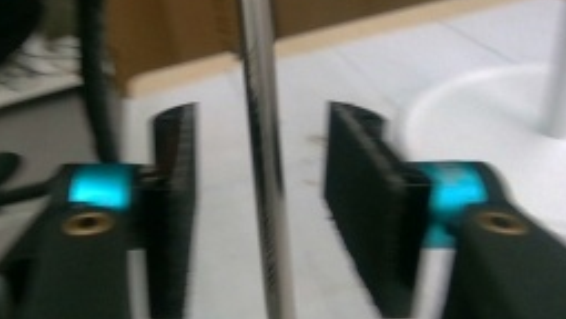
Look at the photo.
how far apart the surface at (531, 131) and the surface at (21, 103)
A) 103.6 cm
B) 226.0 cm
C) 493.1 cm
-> B
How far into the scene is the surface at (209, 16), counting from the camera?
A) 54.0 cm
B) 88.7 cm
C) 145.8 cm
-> C
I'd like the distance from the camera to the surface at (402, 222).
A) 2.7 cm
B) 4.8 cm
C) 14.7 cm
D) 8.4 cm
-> D
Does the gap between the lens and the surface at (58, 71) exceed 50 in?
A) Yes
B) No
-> A
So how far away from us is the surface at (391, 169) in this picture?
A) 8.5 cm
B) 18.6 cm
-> A
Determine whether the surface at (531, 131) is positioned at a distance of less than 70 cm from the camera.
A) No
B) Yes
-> B
